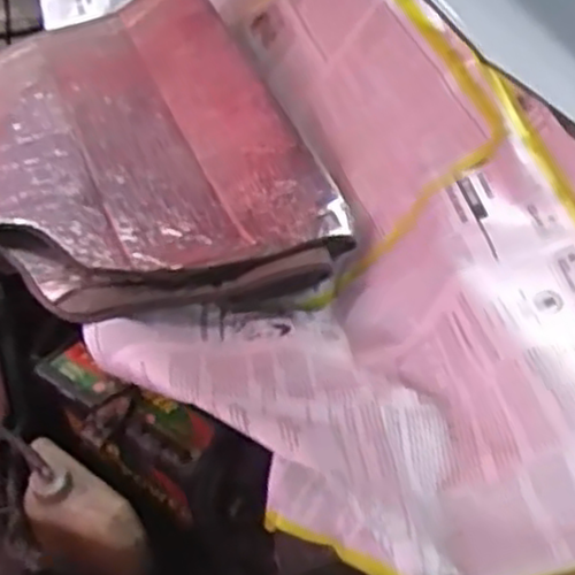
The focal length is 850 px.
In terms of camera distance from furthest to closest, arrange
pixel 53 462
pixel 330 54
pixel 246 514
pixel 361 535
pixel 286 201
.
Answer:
1. pixel 330 54
2. pixel 286 201
3. pixel 53 462
4. pixel 246 514
5. pixel 361 535

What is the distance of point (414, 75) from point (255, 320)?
14.73 inches

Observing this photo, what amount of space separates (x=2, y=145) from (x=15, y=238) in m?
0.18

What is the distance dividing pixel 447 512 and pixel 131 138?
26.09 inches

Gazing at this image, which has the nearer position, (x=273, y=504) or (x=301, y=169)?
(x=273, y=504)

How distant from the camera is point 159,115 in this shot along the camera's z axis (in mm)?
1118

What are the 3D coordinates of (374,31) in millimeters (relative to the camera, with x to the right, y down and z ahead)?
(111, -325, 1086)

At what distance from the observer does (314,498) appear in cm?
71.4

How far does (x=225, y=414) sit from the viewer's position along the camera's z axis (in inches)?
29.03

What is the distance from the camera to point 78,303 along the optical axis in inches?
35.15

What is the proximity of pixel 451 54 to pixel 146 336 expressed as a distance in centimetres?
47.3

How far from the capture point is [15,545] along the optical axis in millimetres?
805

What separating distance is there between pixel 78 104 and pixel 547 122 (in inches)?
24.96

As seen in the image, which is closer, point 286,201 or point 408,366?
point 408,366

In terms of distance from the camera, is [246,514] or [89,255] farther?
[89,255]

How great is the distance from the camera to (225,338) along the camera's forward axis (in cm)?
87.6

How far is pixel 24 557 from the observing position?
0.80 m

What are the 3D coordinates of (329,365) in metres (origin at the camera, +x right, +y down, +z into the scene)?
(0.041, 0.075, 0.821)

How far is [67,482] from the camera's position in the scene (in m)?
0.89

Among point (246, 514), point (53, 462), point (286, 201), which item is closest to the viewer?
point (246, 514)

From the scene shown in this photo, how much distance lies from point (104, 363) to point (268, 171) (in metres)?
0.31

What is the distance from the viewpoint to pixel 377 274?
0.90m

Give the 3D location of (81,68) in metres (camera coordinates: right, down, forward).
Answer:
(-0.289, -0.308, 1.229)
